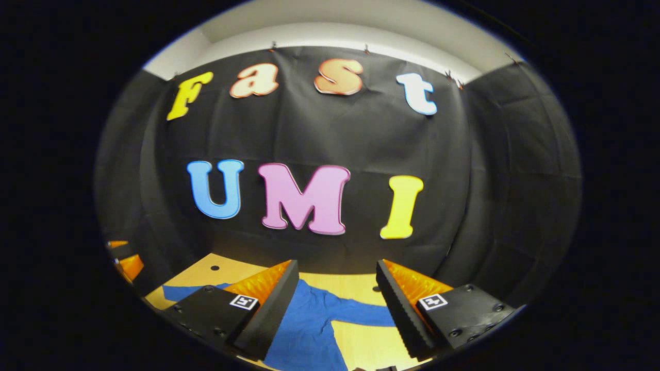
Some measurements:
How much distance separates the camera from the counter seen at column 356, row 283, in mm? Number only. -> 632
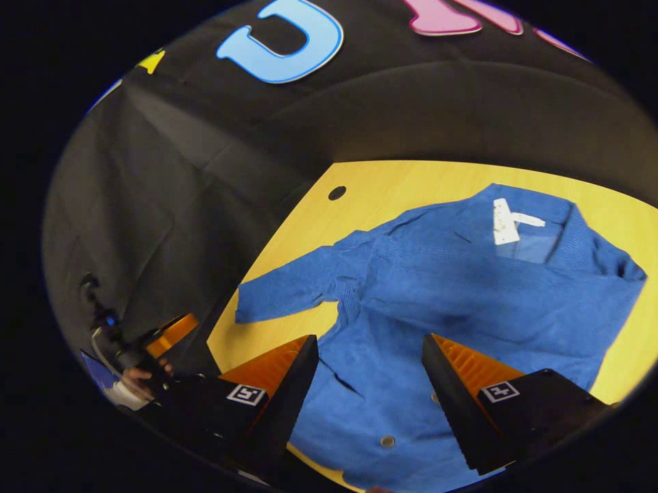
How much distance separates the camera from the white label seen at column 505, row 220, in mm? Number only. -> 251
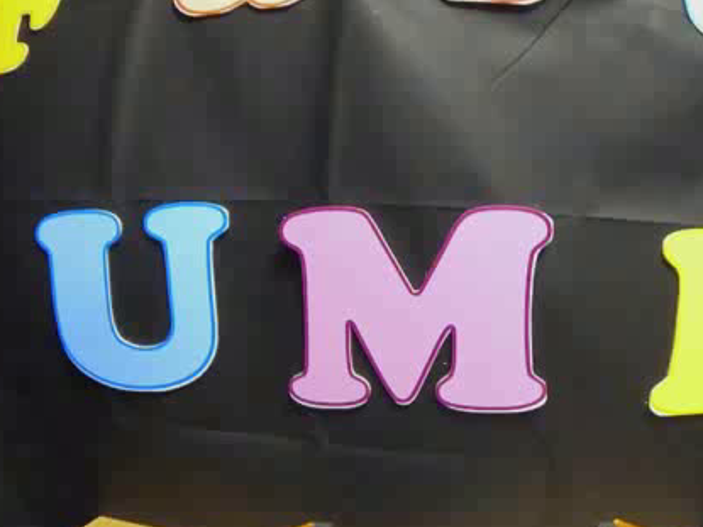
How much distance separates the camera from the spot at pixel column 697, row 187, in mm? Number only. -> 681
